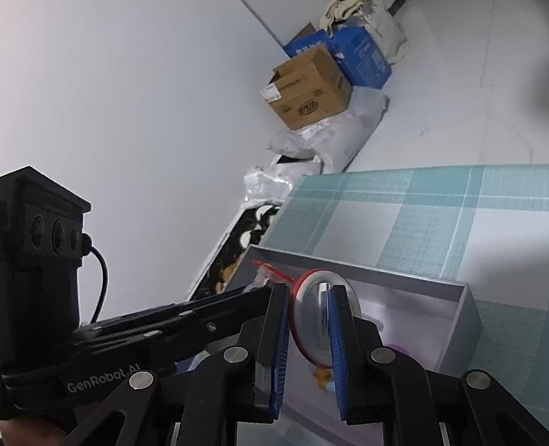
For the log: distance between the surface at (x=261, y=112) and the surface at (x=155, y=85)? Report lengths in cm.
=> 44.2 cm
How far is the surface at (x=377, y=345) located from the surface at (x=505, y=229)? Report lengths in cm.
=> 16.6 cm
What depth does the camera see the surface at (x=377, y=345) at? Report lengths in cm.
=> 8.4 cm
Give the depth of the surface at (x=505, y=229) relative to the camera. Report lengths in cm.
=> 17.8 cm
